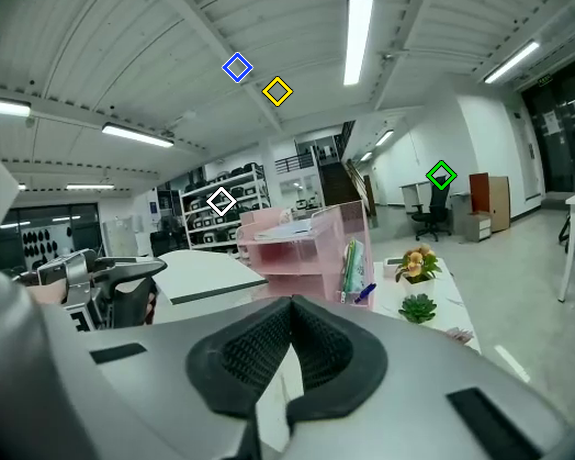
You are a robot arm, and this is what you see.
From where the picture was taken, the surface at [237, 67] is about 1.26m away.
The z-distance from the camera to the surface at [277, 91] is 2.04m.
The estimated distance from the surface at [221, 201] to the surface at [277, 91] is 2.40m.
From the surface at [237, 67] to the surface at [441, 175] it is 3.94m.
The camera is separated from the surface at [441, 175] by 2.47m.
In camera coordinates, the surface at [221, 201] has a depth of 3.42m.
